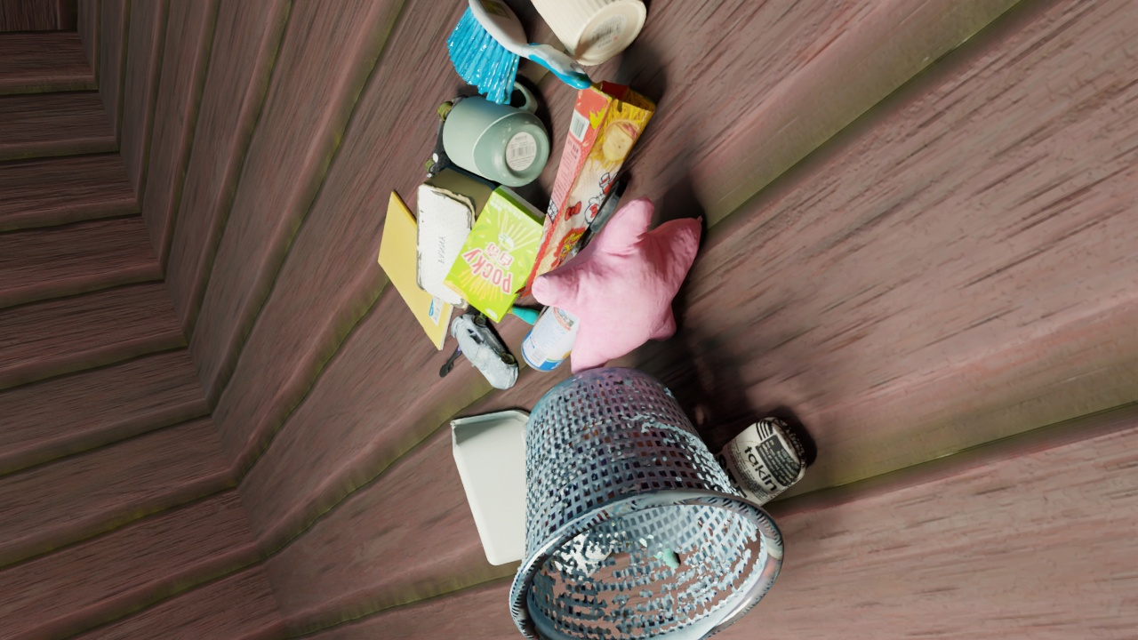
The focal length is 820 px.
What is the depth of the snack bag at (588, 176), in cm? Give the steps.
Edge pixels: (635, 91), (522, 296)
Actual span ≈ 22.5 cm
Span in the image = √((635 − 522)² + (296 − 91)²) = 234 px
Depth = focal length × actual span / span in the image = 820 × 22.5 / 234 = 78.8 cm
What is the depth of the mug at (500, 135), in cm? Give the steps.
Edge pixels: (439, 135), (548, 135)
Actual span ≈ 12.1 cm
Span in the image = 548 − 439 = 109 px
Depth = focal length × actual span / span in the image = 820 × 12.1 / 109 = 91.0 cm
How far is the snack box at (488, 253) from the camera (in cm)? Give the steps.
Edge pixels: (526, 201), (471, 305)
Actual span ≈ 13.8 cm
Span in the image = √((526 − 471)² + (305 − 201)²) = 118 px
Depth = focal length × actual span / span in the image = 820 × 13.8 / 118 = 95.9 cm
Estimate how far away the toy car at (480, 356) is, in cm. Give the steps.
Edge pixels: (457, 316), (511, 387)
Actual span ≈ 12.0 cm
Span in the image = √((511 − 457)² + (387 − 316)²) = 89 px
Depth = focal length × actual span / span in the image = 820 × 12.0 / 89 = 110.6 cm
